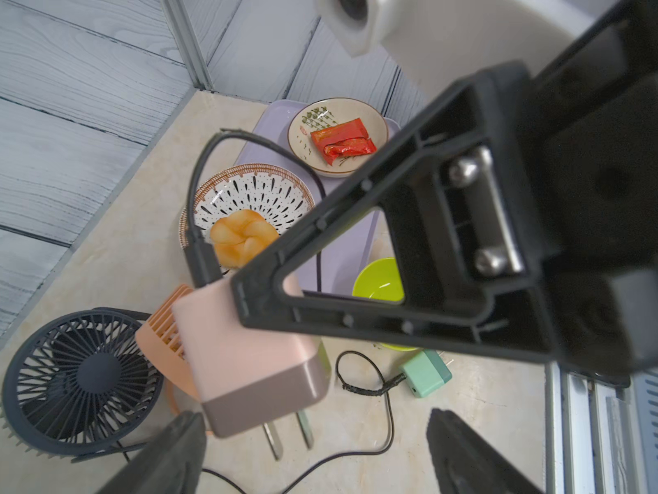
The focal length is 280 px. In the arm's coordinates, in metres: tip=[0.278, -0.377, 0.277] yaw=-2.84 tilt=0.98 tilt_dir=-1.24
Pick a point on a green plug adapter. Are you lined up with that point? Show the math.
Green plug adapter: at (426, 371)
Where the gripper would land if lowered straight down: (318, 421)
Error right in the picture ≈ 0.126 m
Error up in the picture ≈ 0.048 m
Picture right, in the arm's axes = (cos(yaw), sin(yaw)) = (cos(-2.84), sin(-2.84)) = (-0.955, -0.297)
Picture up, in the arm's axes = (-sin(yaw), cos(yaw)) = (0.297, -0.955)
Move = error right × picture right + error up × picture up = 0.126 × (-0.955, -0.297) + 0.048 × (0.297, -0.955) = (-0.106, -0.083) m
New position = tip + move = (0.278, -0.377) + (-0.106, -0.083) = (0.172, -0.460) m
Length of the move = √((-0.106)² + (-0.083)²) = 0.135 m
Lined up (within 0.02 m)? 0.135 ≥ 0.02, so no
